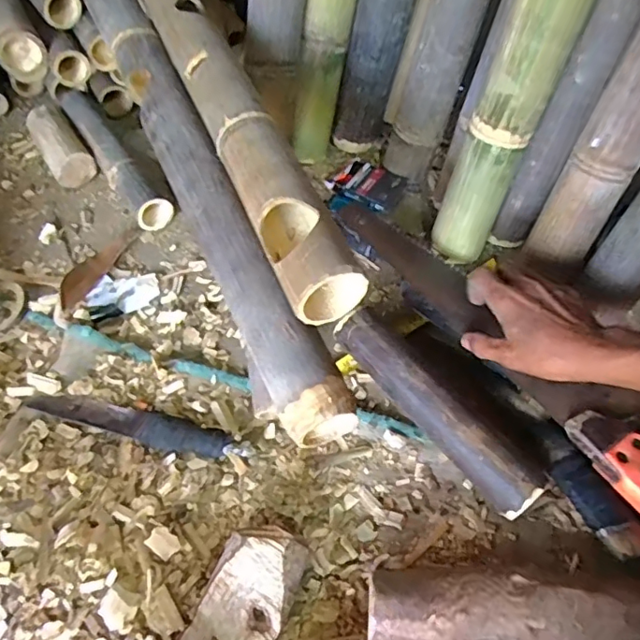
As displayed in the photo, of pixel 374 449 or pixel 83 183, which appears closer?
pixel 374 449

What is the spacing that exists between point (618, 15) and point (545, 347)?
1.056ft

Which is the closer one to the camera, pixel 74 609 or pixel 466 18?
pixel 74 609

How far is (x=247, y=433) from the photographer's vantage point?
607 mm

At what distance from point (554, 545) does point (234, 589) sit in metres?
0.301

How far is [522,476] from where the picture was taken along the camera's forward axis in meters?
0.519

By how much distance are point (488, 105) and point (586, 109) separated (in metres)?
0.102

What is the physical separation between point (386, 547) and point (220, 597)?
0.163m

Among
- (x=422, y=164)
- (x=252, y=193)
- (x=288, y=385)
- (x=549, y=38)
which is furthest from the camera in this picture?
(x=422, y=164)

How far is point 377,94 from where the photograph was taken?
0.774 meters

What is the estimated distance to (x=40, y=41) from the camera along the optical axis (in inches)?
30.96

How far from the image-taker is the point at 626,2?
0.521 metres

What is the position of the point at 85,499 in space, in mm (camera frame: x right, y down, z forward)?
(-239, 182, 571)

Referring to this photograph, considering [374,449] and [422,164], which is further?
[422,164]

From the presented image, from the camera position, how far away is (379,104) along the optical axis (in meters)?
0.795

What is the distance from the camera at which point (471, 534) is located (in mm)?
544

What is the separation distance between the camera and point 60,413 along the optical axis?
62.3cm

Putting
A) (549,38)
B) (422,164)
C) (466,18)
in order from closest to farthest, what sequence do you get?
1. (549,38)
2. (466,18)
3. (422,164)

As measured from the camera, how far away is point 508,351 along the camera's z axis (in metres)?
0.533

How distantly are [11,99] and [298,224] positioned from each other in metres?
0.711

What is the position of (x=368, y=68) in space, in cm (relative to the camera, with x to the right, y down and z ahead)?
(6.3, -32.8, 73.3)

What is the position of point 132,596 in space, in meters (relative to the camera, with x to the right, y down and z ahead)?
(-0.172, 0.254, 0.514)

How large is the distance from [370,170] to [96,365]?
0.444 meters
